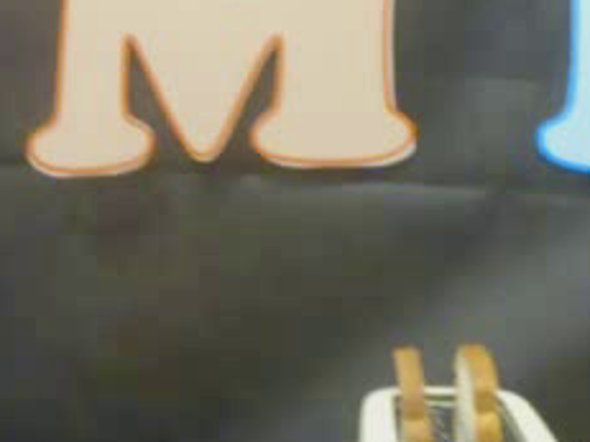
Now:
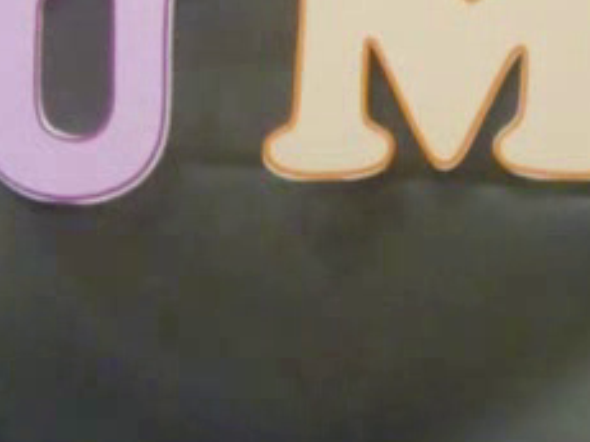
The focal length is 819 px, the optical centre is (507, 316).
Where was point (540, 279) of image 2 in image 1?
[298, 268]
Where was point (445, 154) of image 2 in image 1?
[203, 146]
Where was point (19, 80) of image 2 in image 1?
out of view
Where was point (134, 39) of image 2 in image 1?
out of view
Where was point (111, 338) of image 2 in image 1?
out of view
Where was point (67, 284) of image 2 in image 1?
out of view
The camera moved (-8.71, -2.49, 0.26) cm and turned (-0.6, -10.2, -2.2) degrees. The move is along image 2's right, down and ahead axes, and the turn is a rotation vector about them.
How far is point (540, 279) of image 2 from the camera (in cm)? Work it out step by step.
Match in image 1: (298, 268)
Lens distortion: too large to triangulate
Estimated depth ≈ 75.3 cm
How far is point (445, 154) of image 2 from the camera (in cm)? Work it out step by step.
Match in image 1: (203, 146)
Lens distortion: too large to triangulate
Estimated depth ≈ 72.2 cm
